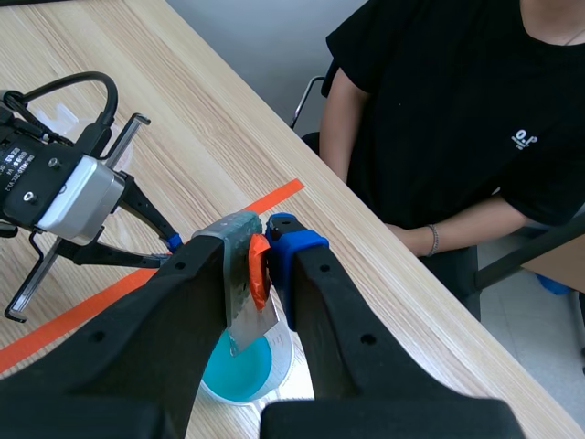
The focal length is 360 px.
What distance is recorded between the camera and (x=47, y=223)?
0.614ft

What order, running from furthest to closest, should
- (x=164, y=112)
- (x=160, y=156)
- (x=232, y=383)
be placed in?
1. (x=164, y=112)
2. (x=160, y=156)
3. (x=232, y=383)

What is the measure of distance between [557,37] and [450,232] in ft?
1.202

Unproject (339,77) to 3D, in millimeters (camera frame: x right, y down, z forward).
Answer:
(85, -287, 729)

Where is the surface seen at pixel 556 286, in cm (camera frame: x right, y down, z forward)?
(123.7, 33.0, 169.1)

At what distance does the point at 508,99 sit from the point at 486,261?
1257mm

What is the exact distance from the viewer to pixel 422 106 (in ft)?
2.050

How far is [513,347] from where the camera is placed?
4.828 feet

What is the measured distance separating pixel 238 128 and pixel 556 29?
48.2 cm

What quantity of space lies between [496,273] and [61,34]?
137.5 cm

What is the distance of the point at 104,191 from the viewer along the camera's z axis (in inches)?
8.08

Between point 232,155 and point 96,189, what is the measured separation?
0.349 metres

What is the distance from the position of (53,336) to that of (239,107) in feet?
1.367

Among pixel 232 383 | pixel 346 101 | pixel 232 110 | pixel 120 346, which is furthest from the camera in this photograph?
pixel 346 101

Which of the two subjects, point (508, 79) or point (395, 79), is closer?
point (508, 79)

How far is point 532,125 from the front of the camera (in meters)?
0.568

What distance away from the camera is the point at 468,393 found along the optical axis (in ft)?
1.507

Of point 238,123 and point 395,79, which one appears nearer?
point 238,123

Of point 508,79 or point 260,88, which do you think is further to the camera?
point 260,88

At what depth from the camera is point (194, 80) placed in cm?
59.8

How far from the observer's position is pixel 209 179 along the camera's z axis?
506 mm

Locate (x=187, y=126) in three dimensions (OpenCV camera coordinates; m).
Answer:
(-0.167, -0.138, 0.543)

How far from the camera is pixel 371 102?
2.356 feet
